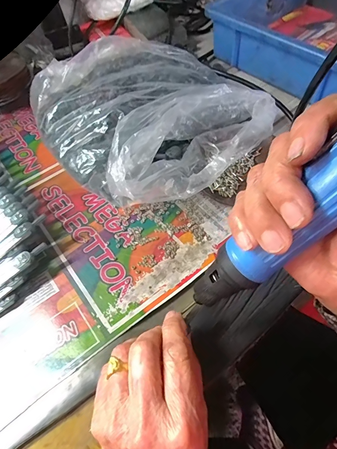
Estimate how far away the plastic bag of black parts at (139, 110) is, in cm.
37.7
